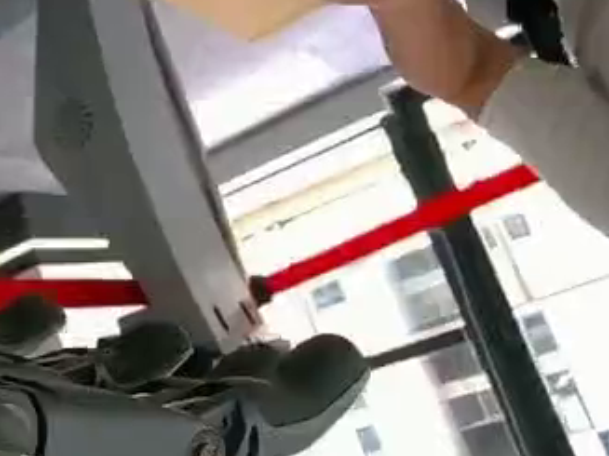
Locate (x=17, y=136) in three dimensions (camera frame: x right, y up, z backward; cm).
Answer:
(-103.1, 32.6, -276.6)

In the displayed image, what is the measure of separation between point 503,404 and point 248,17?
3139 millimetres

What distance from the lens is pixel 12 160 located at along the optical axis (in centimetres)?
299.2

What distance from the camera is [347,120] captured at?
3711 millimetres

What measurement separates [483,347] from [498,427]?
1.368 ft

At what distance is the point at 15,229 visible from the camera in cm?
340.8

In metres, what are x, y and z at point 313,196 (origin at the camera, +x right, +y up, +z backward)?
(0.030, 0.172, -4.305)

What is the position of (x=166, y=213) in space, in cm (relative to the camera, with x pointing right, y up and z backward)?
(-24.4, 2.6, -140.2)

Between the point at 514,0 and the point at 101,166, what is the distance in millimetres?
720

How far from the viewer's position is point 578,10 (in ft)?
3.035

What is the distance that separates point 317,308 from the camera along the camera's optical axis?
4.168 metres

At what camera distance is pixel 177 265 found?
134.7 centimetres

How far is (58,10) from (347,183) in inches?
112.99

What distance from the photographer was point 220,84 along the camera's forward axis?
10.153 ft

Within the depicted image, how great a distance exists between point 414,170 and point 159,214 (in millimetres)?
2575

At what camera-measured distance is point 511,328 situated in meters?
3.627

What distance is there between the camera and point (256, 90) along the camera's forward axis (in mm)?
3306
